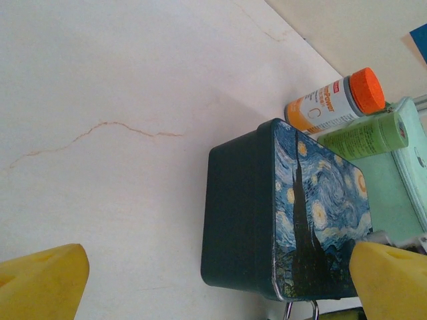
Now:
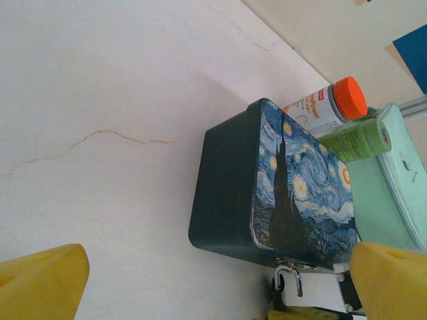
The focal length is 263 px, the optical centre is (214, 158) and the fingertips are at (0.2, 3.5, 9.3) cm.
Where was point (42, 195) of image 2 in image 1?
[45, 189]
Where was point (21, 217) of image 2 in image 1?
[22, 213]
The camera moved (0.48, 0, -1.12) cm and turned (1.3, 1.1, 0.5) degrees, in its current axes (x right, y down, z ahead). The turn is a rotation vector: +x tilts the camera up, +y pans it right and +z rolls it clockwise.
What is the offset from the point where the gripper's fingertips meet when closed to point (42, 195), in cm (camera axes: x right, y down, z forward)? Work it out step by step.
Same point in image 1: (45, 189)
Lens distortion: small
Without the rotation = (45, 189) rotated by (-1.3, -1.1, -0.5) degrees = (38, 197)
Shift in x = 38 − 42 = -4 px, too small to triangulate
Depth by eye ≈ 16.4 cm
Right of the camera = (x − centre x) × depth / focal length = (42 − 214) × 16.4 / 263 = -10.7 cm
Down from the camera = (y − centre y) × depth / focal length = (195 − 158) × 16.4 / 263 = 2.3 cm
Offset = (right, down, depth) − fingertips = (-10.7, 2.3, 16.4) − (0.2, 3.5, 9.3) = (-10.9, -1.2, 7.1) cm
Is that point where the fingertips would close? no
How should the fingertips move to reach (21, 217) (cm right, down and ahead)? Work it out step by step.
Same point in image 1: (22, 213)
Lens distortion: small
Without the rotation = (22, 213) rotated by (-1.3, -1.1, -0.5) degrees = (14, 222)
Shift in x = 14 − 21 = -7 px, too small to triangulate
Depth by eye ≈ 15.4 cm
Right of the camera ≈ -11.5 cm
Down from the camera ≈ 3.5 cm
Offset = (right, down, depth) − fingertips = (-11.5, 3.5, 15.4) − (0.2, 3.5, 9.3) = (-11.7, 0.0, 6.1) cm
Is that point where the fingertips would close? no
